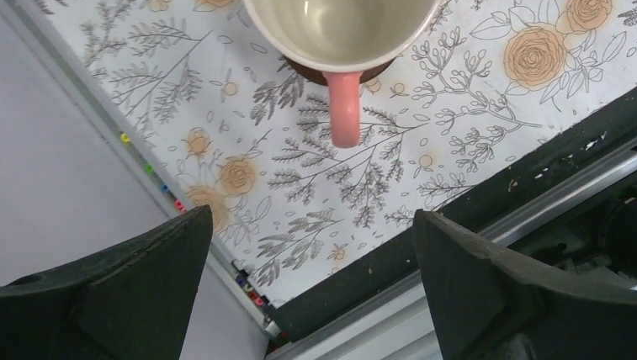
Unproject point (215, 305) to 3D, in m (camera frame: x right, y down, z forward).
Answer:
(-0.090, 0.111, 0.318)

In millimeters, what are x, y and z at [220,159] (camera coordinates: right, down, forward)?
(-73, -15, 272)

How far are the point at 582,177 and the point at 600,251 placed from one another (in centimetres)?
5.2

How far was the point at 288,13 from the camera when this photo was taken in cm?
21.2

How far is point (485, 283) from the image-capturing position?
89mm

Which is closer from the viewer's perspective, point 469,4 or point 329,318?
point 469,4

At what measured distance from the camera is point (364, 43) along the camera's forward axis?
23.6 cm

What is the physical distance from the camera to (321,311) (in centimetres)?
29.9

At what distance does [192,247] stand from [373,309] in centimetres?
19.8

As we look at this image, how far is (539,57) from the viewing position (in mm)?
236

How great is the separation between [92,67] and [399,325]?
1.004 ft

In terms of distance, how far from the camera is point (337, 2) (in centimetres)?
23.9

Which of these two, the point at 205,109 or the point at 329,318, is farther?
the point at 329,318

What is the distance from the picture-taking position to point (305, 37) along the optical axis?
0.235 metres

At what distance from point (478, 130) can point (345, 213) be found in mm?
111

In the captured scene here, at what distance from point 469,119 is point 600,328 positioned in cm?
21.5

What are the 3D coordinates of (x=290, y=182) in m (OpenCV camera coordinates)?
(-0.021, 0.002, 0.271)

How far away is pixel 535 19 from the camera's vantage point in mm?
231

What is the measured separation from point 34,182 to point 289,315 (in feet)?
0.690

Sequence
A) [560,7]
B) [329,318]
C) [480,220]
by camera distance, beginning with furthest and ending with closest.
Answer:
[329,318], [480,220], [560,7]

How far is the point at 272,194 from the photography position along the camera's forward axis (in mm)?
275

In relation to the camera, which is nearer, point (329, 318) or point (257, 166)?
point (257, 166)

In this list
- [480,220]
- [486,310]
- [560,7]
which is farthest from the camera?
[480,220]
